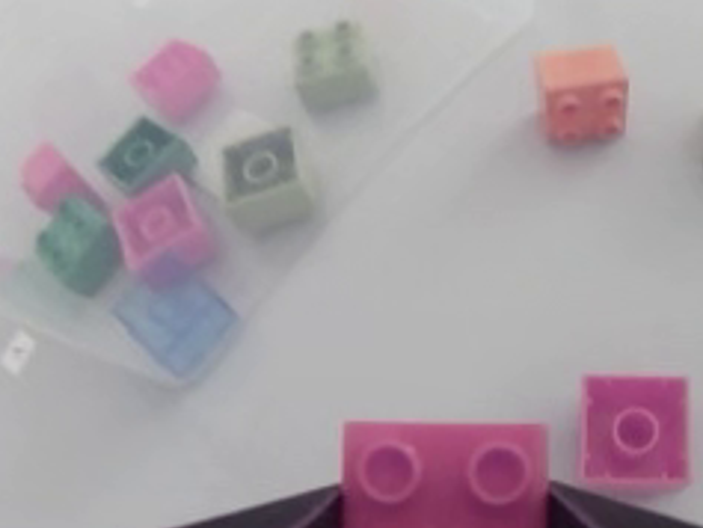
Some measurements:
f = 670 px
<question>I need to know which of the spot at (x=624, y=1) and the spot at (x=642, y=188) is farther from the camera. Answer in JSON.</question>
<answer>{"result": "spot at (x=624, y=1)"}</answer>
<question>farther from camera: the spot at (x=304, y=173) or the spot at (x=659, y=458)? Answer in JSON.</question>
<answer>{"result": "spot at (x=304, y=173)"}</answer>
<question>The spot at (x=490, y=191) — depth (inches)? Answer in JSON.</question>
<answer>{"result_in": 9.6}</answer>
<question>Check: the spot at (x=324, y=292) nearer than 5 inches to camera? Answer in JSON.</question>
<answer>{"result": false}</answer>
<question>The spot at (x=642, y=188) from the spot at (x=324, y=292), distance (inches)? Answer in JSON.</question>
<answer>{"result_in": 4.8}</answer>
